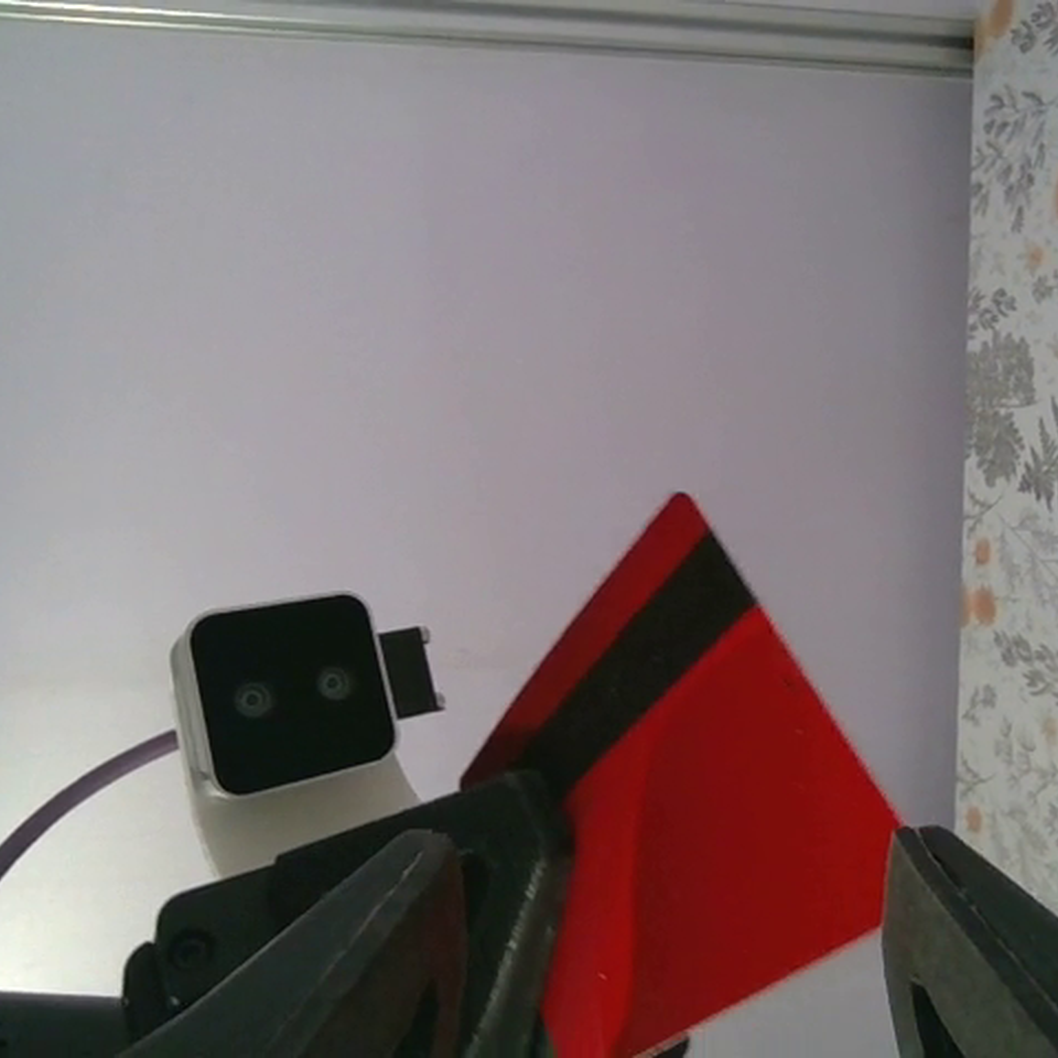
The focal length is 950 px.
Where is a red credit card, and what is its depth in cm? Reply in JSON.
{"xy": [666, 721], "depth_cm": 12.1}
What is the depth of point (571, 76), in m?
0.649
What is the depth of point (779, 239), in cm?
69.2
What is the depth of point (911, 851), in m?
0.088
